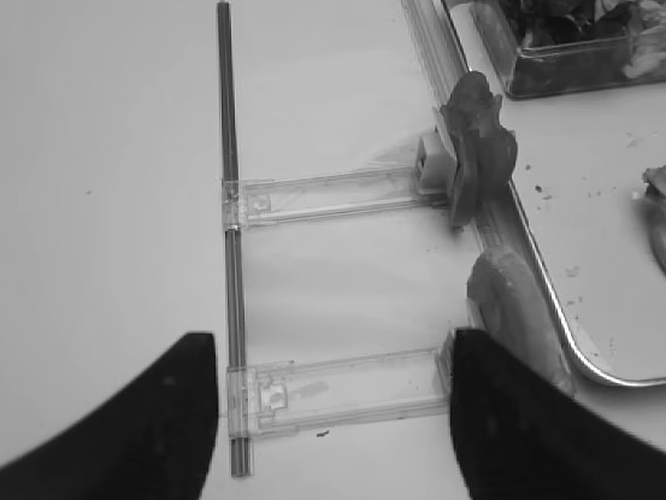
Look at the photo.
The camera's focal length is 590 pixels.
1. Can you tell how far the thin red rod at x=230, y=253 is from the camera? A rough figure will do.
About 15 inches
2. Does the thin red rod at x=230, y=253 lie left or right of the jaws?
Left
